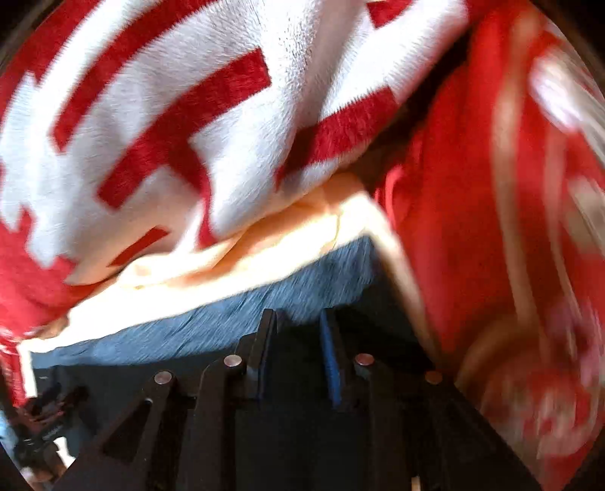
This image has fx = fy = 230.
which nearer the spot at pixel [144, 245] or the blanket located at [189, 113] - The blanket located at [189, 113]
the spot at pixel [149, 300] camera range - 18.2 cm
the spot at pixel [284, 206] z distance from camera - 13.2 cm
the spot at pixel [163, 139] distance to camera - 8.4 cm
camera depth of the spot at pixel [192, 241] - 14.7 cm
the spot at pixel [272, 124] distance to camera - 8.8 cm
